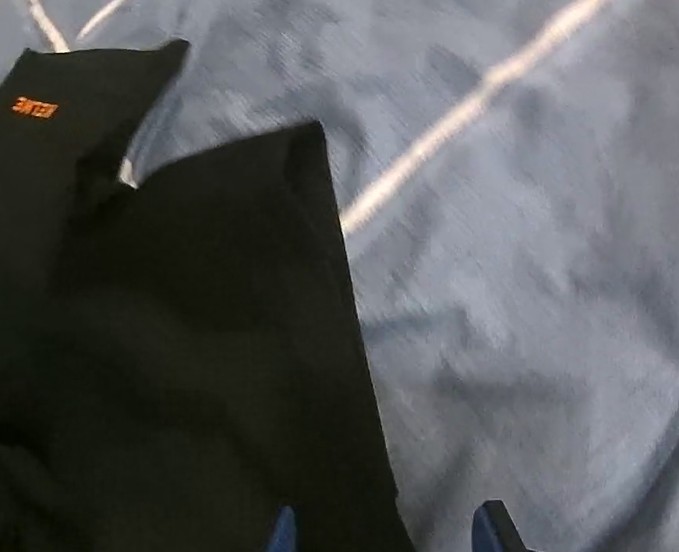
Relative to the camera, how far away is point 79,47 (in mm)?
283

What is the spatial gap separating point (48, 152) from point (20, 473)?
15.7 centimetres

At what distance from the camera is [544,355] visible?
126 millimetres

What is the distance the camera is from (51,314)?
7.18 inches

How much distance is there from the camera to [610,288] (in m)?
0.122

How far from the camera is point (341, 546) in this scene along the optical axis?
132mm

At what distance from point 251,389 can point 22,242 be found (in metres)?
0.140

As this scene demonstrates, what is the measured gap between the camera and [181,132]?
208 mm

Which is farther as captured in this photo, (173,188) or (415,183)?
(173,188)

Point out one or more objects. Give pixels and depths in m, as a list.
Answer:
- pants (143, 343): 0.166 m
- bedspread (649, 313): 0.113 m

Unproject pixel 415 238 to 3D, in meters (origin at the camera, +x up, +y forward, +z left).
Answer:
(0.012, 0.153, -0.024)

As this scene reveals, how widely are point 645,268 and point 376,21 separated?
143 millimetres

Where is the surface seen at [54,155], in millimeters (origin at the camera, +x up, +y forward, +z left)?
(69, 211, 145)

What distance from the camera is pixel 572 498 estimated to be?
109 millimetres

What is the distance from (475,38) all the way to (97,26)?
0.886ft

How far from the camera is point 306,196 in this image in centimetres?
16.9

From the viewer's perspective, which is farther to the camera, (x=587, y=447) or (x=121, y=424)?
(x=121, y=424)
